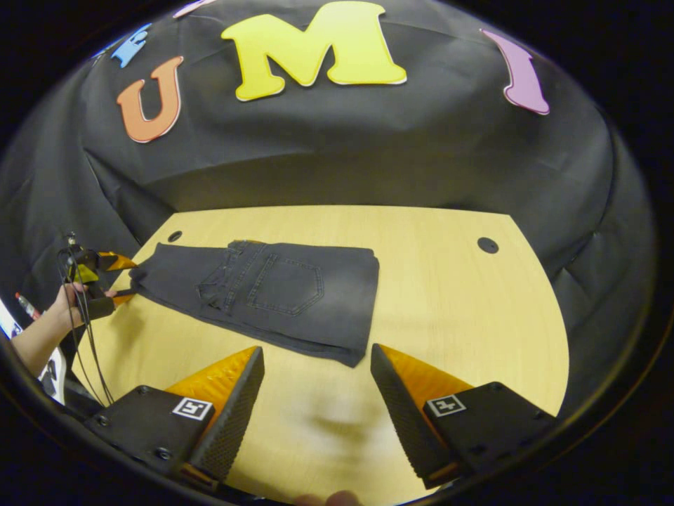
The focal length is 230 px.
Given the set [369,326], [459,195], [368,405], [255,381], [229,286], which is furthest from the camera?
[459,195]

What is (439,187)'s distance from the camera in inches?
19.27

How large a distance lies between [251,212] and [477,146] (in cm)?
63.1

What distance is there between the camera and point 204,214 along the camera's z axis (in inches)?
25.87

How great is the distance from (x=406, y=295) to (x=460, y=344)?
135mm

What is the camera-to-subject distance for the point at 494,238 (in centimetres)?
44.6

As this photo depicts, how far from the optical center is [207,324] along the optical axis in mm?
345

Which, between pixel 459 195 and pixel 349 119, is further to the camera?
pixel 459 195

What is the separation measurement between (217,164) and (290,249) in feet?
1.104

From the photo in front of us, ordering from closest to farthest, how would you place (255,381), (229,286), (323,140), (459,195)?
(255,381), (229,286), (323,140), (459,195)

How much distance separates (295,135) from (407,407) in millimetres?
511

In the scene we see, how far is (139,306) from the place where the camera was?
37.8cm

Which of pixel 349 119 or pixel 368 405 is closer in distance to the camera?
pixel 368 405

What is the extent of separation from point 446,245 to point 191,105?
70.4 cm

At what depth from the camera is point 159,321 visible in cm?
34.8

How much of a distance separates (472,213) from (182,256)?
2.536 feet

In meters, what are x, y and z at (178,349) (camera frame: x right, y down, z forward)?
(-0.286, 0.202, 0.302)

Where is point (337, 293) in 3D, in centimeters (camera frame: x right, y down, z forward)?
(0.1, 7.1, 34.5)

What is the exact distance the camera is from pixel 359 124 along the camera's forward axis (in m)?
0.381

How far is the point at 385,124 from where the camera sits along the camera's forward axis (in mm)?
372

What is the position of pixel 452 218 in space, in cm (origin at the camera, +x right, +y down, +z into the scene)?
(29.5, -9.8, 51.5)

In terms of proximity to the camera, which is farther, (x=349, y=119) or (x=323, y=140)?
(x=323, y=140)

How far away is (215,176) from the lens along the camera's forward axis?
517mm
